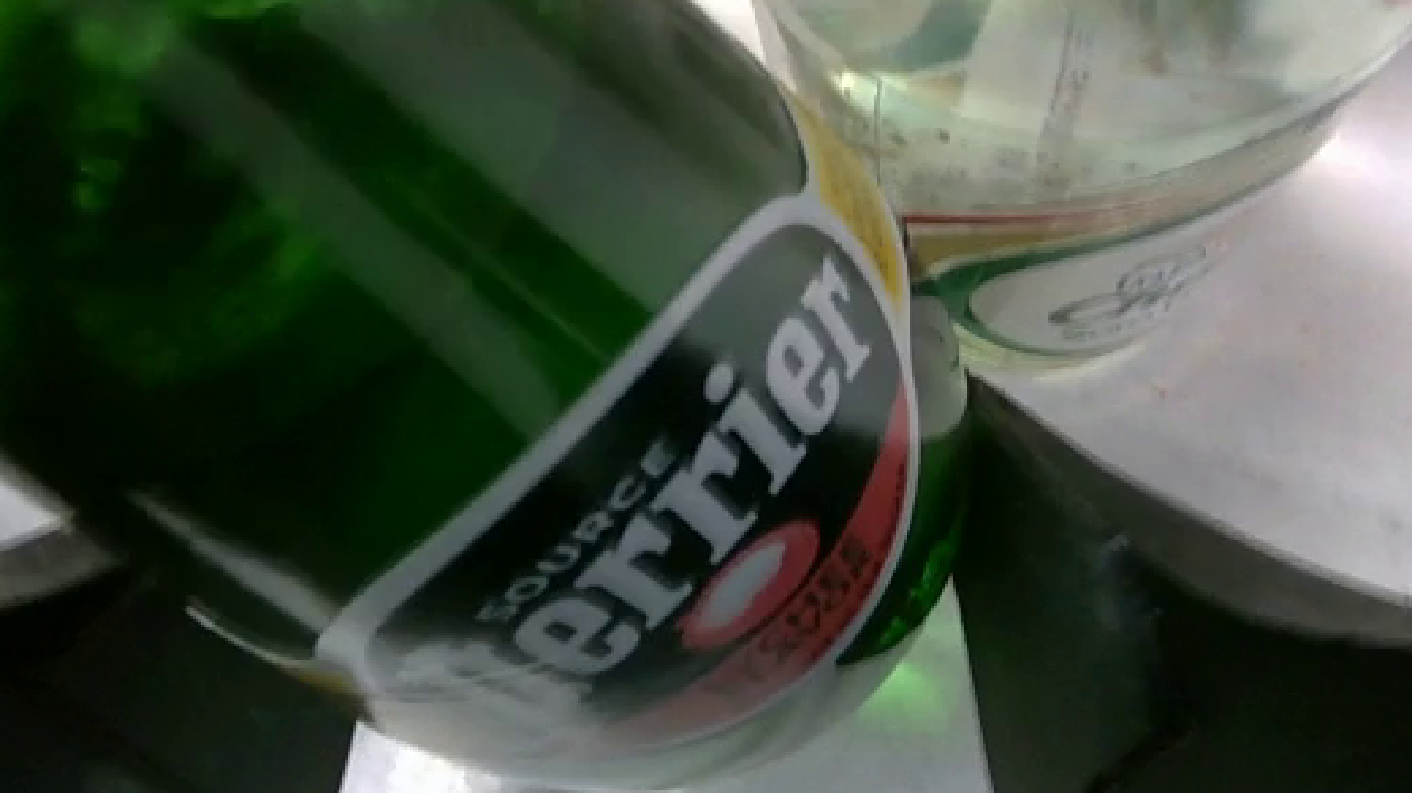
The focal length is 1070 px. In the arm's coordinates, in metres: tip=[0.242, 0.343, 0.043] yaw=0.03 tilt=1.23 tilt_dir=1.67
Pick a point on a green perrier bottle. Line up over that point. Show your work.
Green perrier bottle: pixel (427, 479)
Going straight down, the gripper lands at: (723, 442)
Error right in the picture ≈ 0.007 m (as if seen from straight overhead; perspective puts the point's pixel left of the landing spot)
Error up in the picture ≈ -0.024 m
Picture right, in the arm's axes = (cos(yaw), sin(yaw)) = (cos(0.03), sin(0.03)) = (1.000, 0.030)
Picture up, in the arm's axes = (-sin(yaw), cos(yaw)) = (-0.030, 1.000)
Move = error right * picture right + error up * picture up = 0.007 * (1.000, 0.030) + (-0.024) * (-0.030, 1.000) = (0.008, -0.024) m
New position = tip + move = (0.242, 0.343) + (0.008, -0.024) = (0.250, 0.319) m
Length of the move = sqrt(0.008^2 + (-0.024)^2) = 0.025 m
Lined up already (within 0.02 m)? 0.025 >= 0.02, so no
